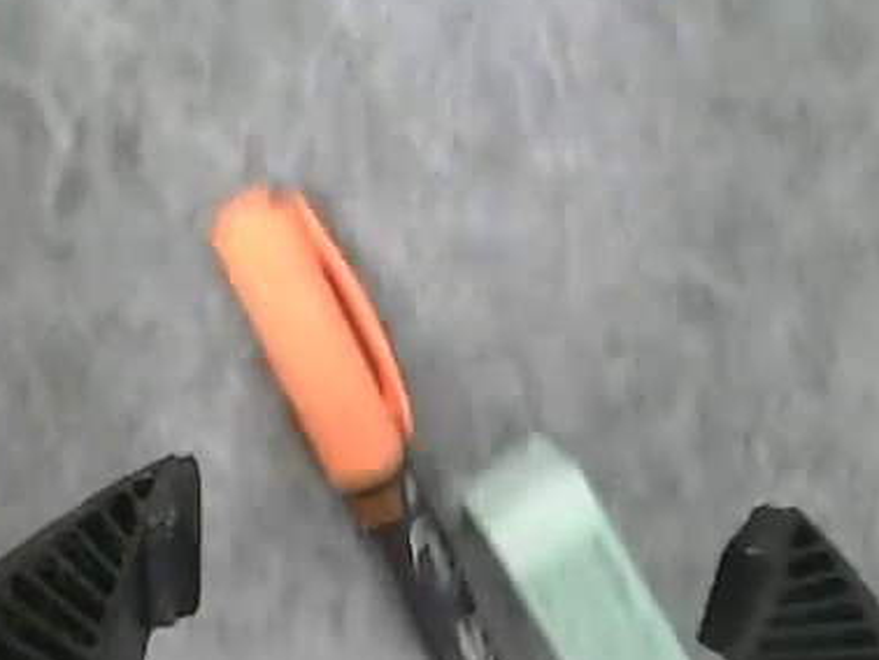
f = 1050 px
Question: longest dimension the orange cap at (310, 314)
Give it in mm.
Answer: 45

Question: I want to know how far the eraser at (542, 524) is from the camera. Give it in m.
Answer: 0.149

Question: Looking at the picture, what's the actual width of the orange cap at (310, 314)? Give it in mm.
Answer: 17

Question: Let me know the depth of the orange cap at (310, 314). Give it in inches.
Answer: 5.7

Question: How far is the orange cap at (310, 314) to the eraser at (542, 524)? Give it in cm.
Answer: 4.5

